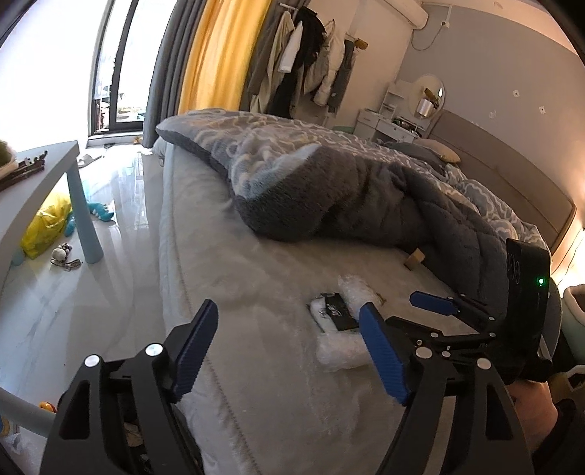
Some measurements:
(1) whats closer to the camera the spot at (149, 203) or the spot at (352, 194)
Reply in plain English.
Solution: From the camera's viewpoint, the closer of the spot at (149, 203) and the spot at (352, 194) is the spot at (352, 194).
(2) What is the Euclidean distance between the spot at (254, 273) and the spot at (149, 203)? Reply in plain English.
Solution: The distance from the spot at (254, 273) to the spot at (149, 203) is 1.001 meters.
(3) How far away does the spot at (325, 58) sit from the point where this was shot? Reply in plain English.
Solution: The distance between the camera and the spot at (325, 58) comes out to 1.438 meters.
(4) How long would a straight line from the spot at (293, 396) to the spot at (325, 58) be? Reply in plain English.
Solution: Measured in 3D, the distance from the spot at (293, 396) to the spot at (325, 58) is 2.038 meters.
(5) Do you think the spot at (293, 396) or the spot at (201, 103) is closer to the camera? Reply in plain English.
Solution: Comparing how far the spot at (293, 396) and the spot at (201, 103) are from the camera, the nearer is the spot at (293, 396).
